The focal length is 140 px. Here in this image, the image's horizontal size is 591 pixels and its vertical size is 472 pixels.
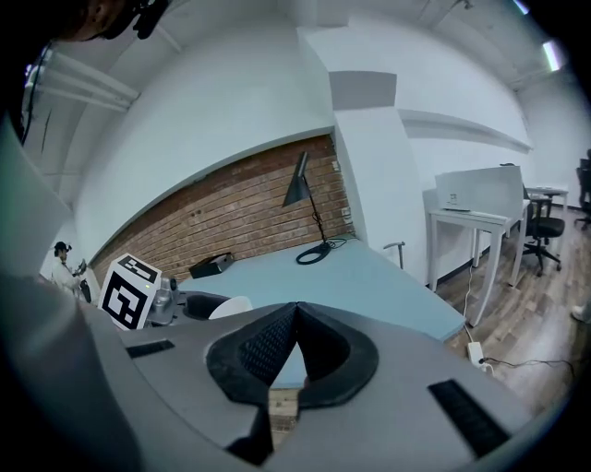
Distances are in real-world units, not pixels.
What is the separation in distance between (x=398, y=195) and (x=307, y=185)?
519 millimetres

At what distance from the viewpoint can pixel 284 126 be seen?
68.0 centimetres

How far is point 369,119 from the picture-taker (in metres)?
0.59

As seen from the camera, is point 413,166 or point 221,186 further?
point 221,186

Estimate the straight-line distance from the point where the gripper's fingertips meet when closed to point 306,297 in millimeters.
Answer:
327

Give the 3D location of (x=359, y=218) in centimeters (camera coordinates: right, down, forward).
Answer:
(35.0, -9.1, 76.0)

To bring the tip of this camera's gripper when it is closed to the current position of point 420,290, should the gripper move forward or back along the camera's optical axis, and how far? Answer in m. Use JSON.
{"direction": "forward", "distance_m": 0.157}

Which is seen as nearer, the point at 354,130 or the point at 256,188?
the point at 354,130

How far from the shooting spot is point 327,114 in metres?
0.65

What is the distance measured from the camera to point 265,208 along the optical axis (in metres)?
0.91

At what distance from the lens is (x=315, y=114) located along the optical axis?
0.66 m

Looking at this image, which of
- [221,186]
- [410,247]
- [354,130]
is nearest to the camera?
[354,130]

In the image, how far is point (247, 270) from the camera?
0.74m

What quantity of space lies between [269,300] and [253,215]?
63.2cm

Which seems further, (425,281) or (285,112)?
(425,281)

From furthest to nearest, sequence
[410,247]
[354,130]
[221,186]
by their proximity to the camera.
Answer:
1. [221,186]
2. [410,247]
3. [354,130]

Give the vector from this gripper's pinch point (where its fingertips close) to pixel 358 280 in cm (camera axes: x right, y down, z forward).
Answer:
(19.2, 9.1, 29.2)

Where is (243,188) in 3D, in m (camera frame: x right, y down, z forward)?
(-0.373, -0.308, 0.884)

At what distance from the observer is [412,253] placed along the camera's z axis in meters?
0.72

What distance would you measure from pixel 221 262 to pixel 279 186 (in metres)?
0.61

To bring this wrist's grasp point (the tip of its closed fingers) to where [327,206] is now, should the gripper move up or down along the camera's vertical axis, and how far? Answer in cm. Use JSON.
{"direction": "up", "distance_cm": 23.0}

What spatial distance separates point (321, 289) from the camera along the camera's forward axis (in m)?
0.42

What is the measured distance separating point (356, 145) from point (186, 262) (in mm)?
1522

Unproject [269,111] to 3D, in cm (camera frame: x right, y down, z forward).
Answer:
(-17.3, -72.6, 65.7)

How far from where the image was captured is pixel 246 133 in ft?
2.26

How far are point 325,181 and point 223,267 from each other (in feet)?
2.83

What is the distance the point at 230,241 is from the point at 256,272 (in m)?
0.41
